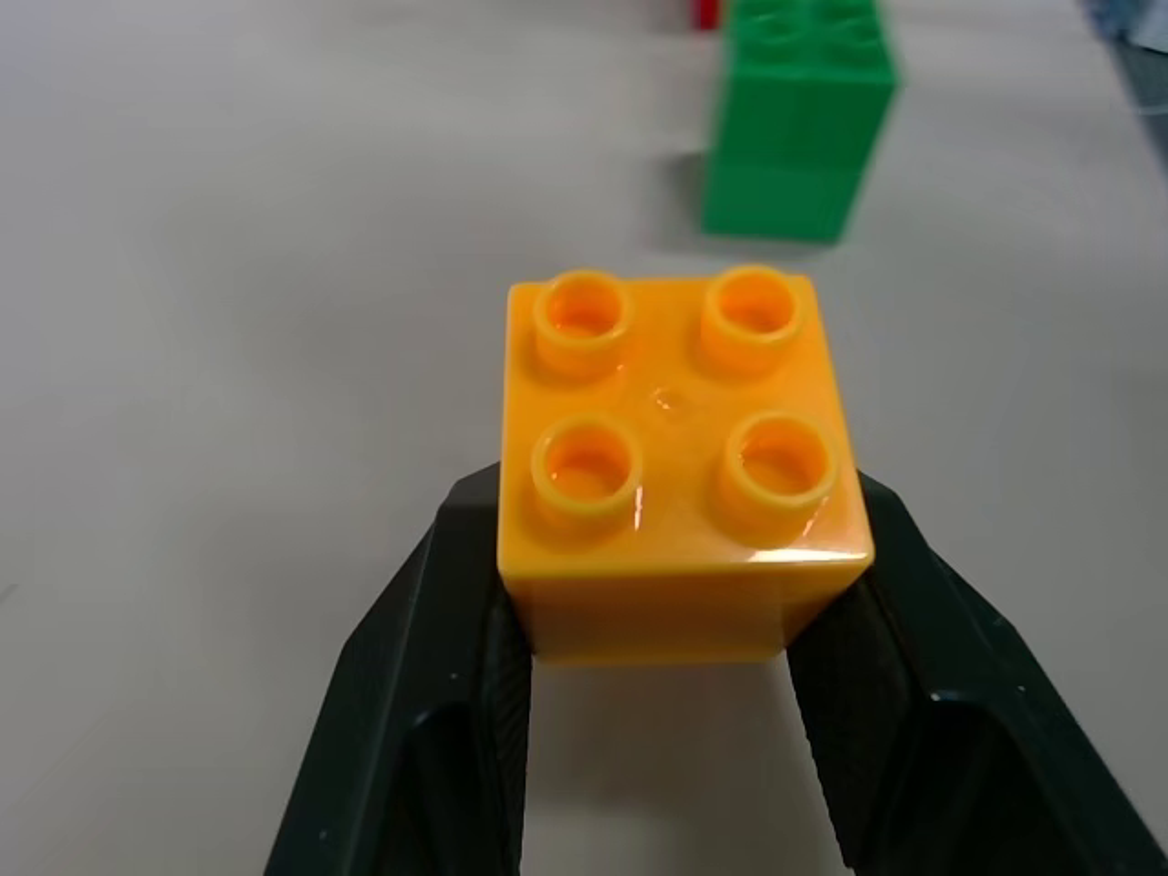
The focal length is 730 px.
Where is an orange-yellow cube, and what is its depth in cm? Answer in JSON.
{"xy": [683, 521], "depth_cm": 6.7}
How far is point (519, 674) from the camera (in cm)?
7.2
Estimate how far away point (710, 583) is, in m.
0.07
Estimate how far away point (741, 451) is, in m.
0.07
